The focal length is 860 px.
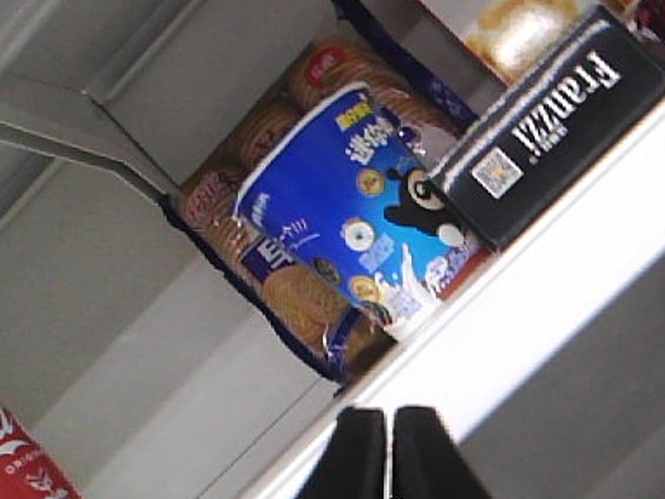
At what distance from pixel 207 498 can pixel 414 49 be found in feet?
1.231

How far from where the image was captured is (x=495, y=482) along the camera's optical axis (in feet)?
2.081

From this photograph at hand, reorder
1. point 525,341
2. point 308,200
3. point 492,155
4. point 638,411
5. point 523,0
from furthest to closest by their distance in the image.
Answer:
point 638,411, point 523,0, point 308,200, point 492,155, point 525,341

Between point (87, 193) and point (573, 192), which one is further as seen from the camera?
point (87, 193)

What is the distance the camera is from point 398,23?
2.013ft

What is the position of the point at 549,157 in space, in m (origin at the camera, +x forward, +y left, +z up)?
(0.282, -0.072, 0.031)

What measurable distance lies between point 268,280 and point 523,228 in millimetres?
294

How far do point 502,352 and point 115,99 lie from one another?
48.2 cm

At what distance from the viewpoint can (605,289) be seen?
0.248m

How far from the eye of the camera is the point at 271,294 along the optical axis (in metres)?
0.558

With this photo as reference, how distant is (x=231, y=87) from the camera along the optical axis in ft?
2.122

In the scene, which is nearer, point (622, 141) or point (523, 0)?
point (622, 141)

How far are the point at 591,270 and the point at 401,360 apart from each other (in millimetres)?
66

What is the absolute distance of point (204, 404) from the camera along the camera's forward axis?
0.675 metres

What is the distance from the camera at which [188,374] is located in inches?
26.63

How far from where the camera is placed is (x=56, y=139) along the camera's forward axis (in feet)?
1.835

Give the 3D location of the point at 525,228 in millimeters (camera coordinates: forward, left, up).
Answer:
(286, -65, 7)

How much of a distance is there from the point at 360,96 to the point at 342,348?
180 mm

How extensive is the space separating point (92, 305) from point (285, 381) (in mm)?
164

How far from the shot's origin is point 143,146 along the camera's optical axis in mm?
664

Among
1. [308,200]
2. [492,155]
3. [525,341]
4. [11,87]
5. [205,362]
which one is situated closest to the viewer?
[525,341]

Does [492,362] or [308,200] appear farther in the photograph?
[308,200]

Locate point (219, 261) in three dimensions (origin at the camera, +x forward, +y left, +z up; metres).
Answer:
(0.599, 0.077, -0.009)
